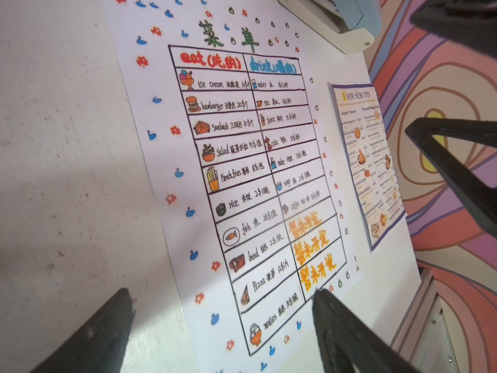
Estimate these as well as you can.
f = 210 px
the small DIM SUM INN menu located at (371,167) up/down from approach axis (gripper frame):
3 cm down
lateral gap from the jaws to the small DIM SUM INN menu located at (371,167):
22 cm to the right
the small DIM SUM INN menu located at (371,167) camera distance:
30 cm
